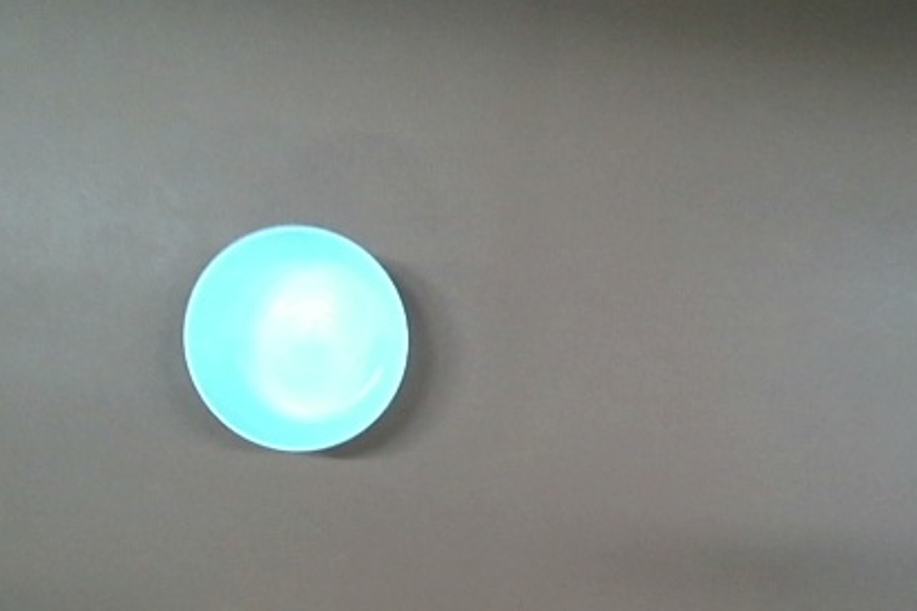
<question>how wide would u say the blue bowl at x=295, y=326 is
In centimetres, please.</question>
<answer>12.1 cm.</answer>
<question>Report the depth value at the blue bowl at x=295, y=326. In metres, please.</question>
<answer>0.498 m.</answer>
